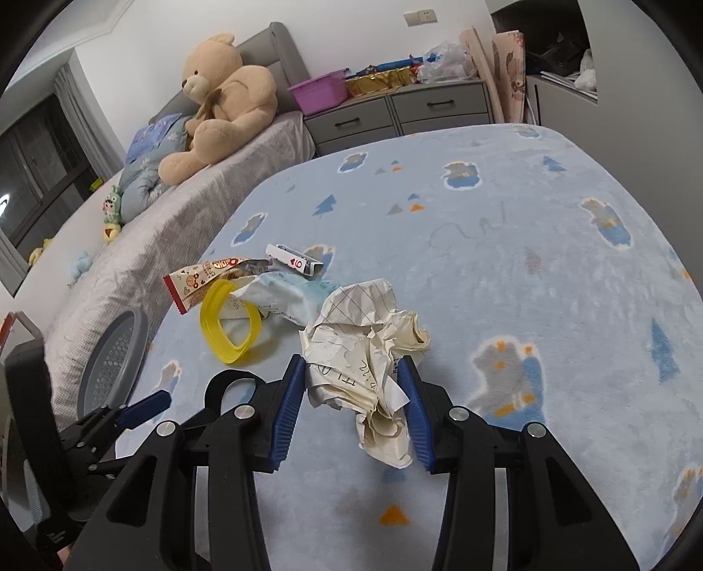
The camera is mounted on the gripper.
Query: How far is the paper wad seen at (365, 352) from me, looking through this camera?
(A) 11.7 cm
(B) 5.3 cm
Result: (A)
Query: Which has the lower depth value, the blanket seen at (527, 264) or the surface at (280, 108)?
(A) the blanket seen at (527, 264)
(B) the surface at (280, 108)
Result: (A)
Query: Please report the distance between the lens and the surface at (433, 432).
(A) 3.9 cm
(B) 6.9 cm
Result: (B)
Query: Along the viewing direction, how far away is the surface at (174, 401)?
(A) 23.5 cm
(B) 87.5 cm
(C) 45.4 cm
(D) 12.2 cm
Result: (A)
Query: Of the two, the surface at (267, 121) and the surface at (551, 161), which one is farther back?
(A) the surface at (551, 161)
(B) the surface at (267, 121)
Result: (B)
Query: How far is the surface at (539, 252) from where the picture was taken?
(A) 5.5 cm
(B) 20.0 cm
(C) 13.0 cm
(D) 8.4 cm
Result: (B)
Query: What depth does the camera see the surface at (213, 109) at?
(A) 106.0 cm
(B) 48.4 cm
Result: (A)
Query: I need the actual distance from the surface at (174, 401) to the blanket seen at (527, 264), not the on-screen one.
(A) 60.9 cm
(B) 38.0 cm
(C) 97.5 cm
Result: (B)
